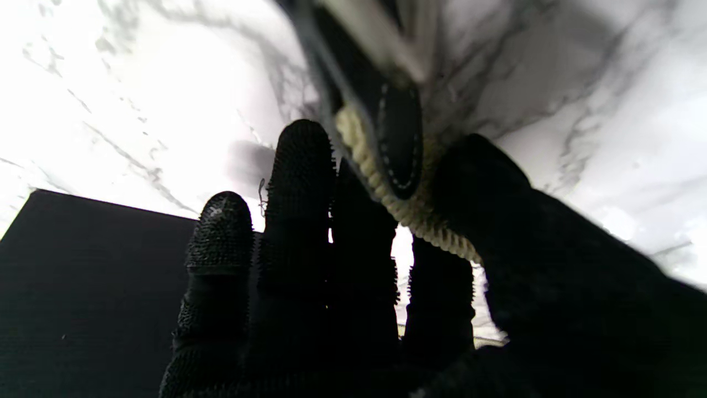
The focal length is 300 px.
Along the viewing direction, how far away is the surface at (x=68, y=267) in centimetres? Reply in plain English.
Roughly 15 centimeters.

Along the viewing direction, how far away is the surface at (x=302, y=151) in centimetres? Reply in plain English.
Roughly 8 centimeters.

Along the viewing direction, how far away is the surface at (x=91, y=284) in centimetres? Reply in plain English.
Roughly 15 centimeters.

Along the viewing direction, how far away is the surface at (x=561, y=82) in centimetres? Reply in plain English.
Roughly 8 centimeters.

